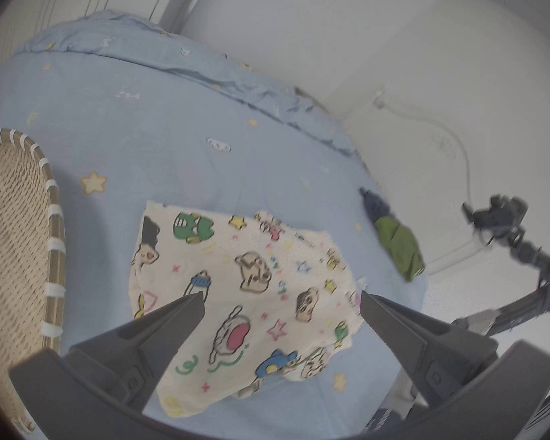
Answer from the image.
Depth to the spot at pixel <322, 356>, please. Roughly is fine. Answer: Looks like 19cm.
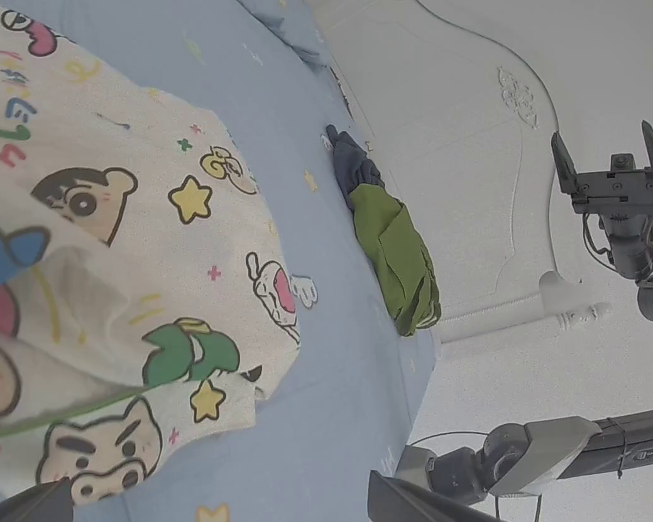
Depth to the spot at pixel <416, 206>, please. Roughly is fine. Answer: Looks like 116cm.
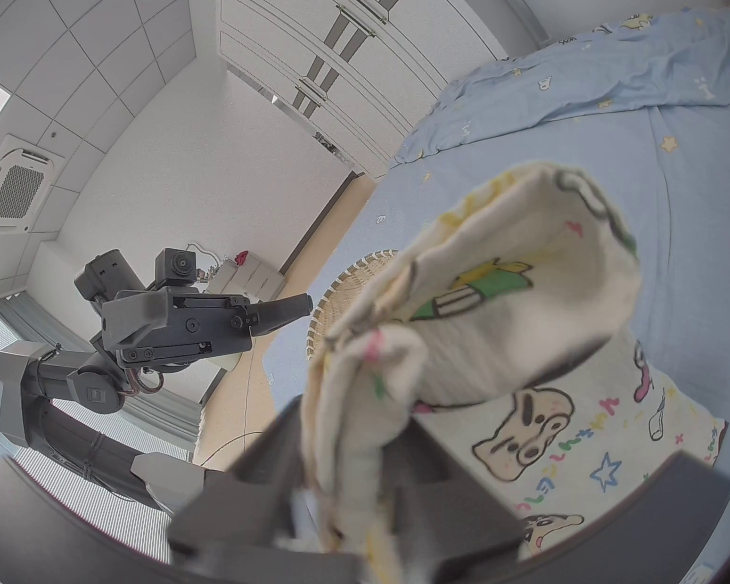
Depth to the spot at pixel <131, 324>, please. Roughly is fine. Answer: Looks like 8cm.
